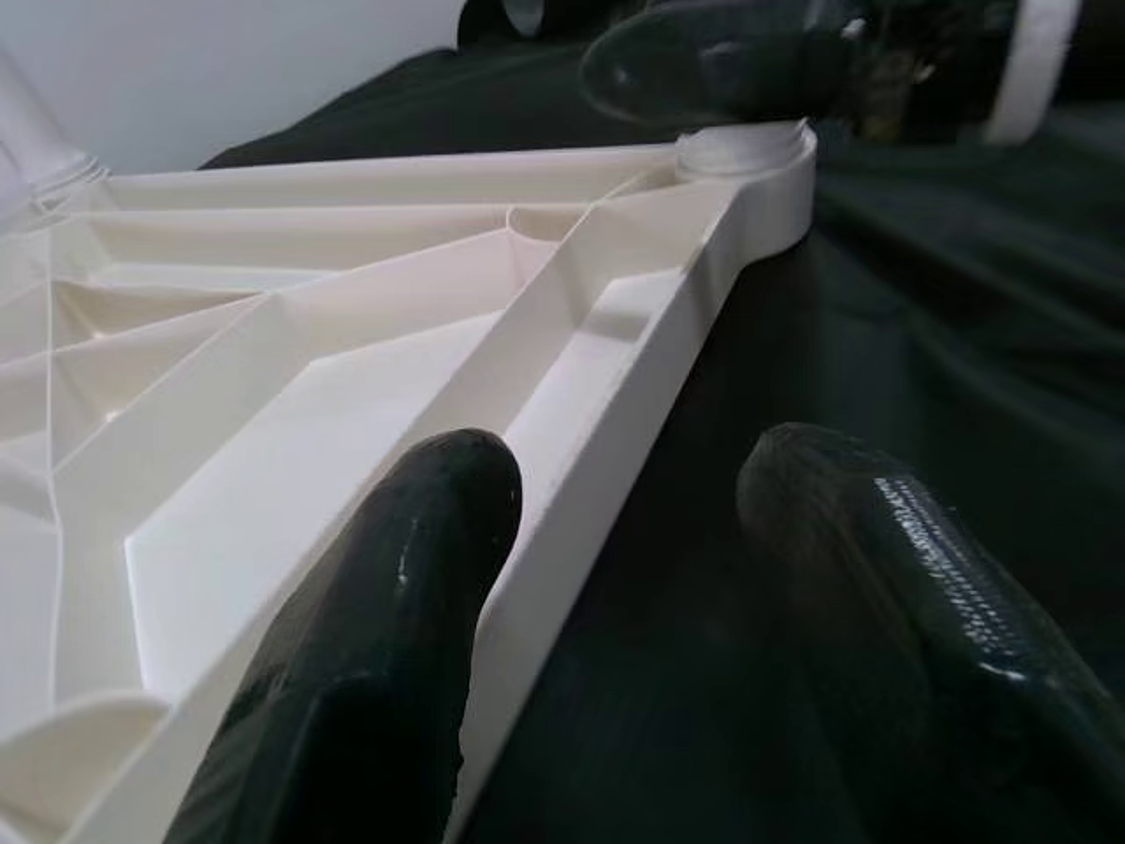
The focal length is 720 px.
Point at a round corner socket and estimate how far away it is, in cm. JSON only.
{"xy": [756, 148], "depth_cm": 23.6}
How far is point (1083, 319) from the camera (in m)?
0.226
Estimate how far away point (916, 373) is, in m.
0.222
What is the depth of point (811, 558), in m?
0.074
